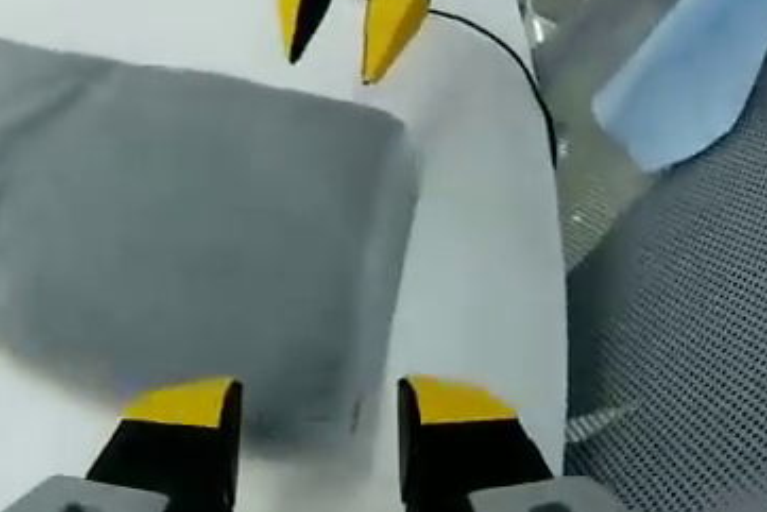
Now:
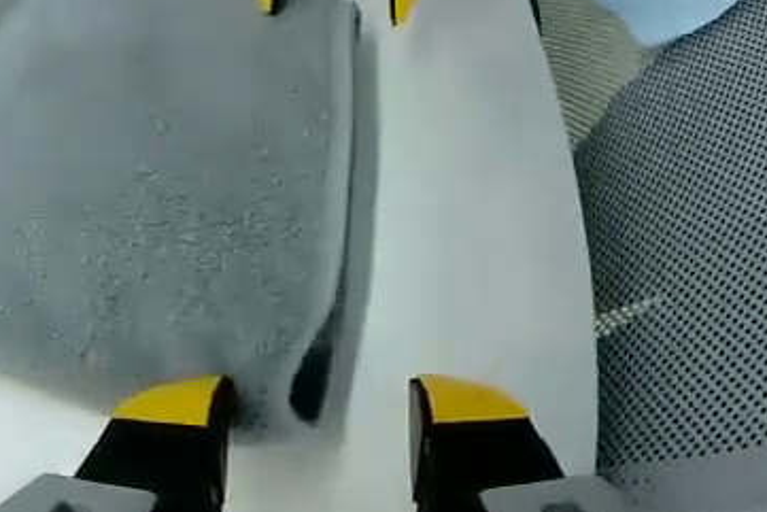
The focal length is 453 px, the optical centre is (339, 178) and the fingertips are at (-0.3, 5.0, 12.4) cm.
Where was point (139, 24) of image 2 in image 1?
[211, 111]
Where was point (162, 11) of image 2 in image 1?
[232, 103]
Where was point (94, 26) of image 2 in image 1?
[172, 107]
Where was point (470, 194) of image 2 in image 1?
[477, 293]
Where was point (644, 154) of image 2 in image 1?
[634, 272]
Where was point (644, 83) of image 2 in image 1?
[639, 210]
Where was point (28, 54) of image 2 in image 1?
[112, 121]
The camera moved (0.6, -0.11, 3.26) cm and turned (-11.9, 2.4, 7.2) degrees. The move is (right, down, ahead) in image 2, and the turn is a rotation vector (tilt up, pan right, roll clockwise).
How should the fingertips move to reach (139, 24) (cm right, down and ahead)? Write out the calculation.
Match in image 1: (211, 111)
Lens distortion: too large to triangulate
Depth ≈ 18.4 cm
Right of the camera ≈ -9.2 cm
Down from the camera ≈ -7.1 cm
Offset = (right, down, depth) − fingertips = (-9.2, -7.1, 18.4) − (-0.3, 5.0, 12.4) = (-8.9, -12.1, 6.0) cm
Would closing now pinch that exact spot? no
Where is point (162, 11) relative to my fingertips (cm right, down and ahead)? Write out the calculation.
Match in image 1: (232, 103)
Lens distortion: too large to triangulate
Depth ≈ 18.8 cm
Right of the camera ≈ -8.2 cm
Down from the camera ≈ -7.7 cm
Offset = (right, down, depth) − fingertips = (-8.2, -7.7, 18.8) − (-0.3, 5.0, 12.4) = (-7.9, -12.7, 6.4) cm
Would closing now pinch that exact spot? no
